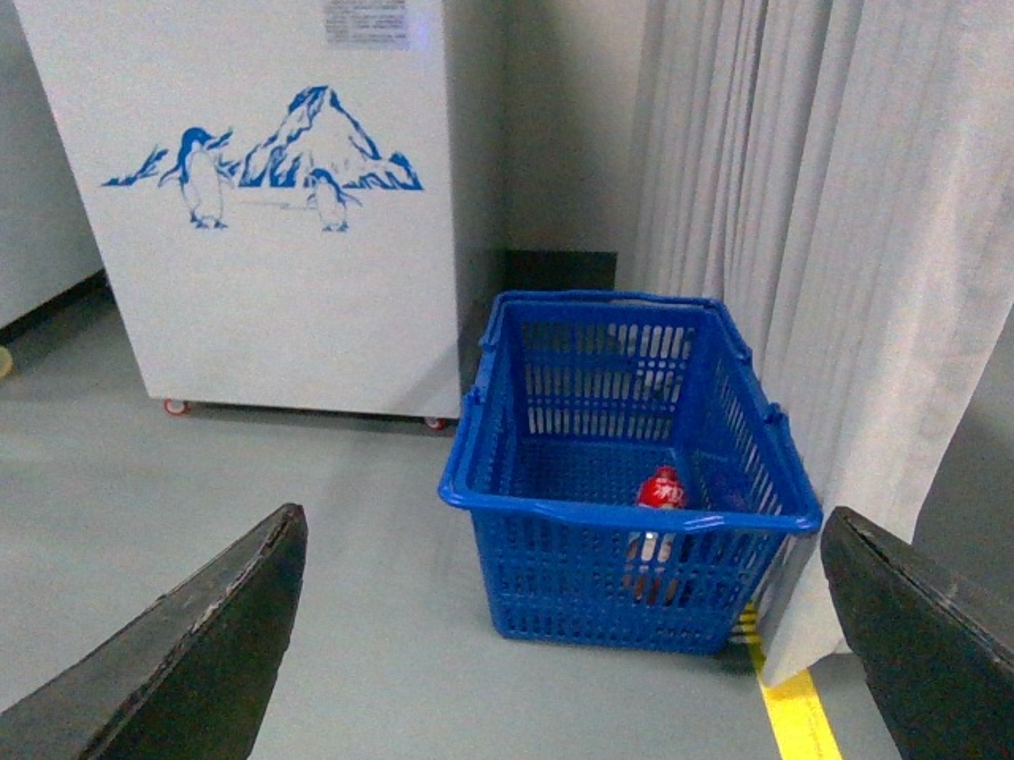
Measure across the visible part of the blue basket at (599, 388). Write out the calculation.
True size ≈ 30.7 cm
Edges: (450, 454), (810, 486)
Size in pixels = √((810 − 450)² + (486 − 454)²) = 361 px
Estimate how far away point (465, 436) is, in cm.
60.8
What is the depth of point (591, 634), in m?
0.668
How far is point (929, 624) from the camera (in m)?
0.077
